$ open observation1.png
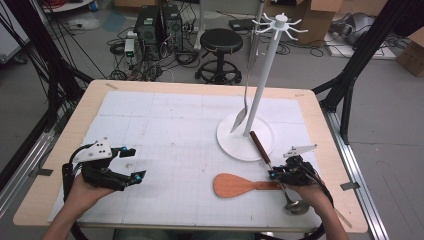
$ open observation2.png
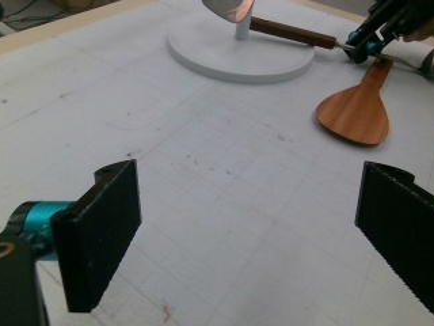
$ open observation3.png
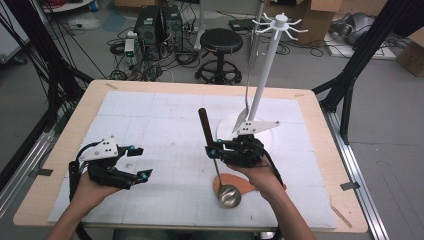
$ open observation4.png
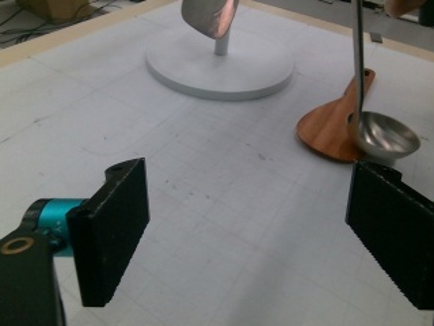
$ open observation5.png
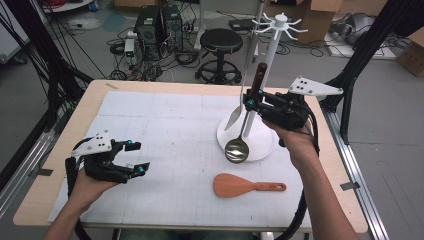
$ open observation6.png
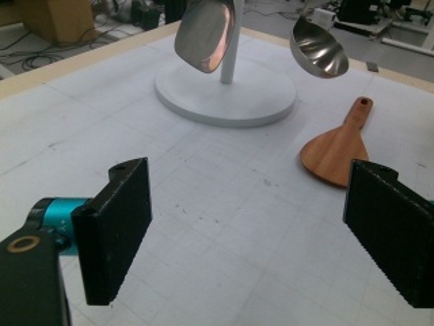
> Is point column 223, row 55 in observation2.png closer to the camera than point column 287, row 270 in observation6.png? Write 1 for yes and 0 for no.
0
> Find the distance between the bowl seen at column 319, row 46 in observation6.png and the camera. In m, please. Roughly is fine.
0.29
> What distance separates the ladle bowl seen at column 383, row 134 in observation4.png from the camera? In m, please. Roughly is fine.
0.30
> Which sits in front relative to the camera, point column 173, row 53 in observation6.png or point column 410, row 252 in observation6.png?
point column 410, row 252 in observation6.png
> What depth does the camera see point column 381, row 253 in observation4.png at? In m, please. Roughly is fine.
0.08
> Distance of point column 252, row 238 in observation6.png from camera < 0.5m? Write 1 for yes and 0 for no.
1
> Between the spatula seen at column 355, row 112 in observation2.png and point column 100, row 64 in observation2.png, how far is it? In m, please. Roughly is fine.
0.31
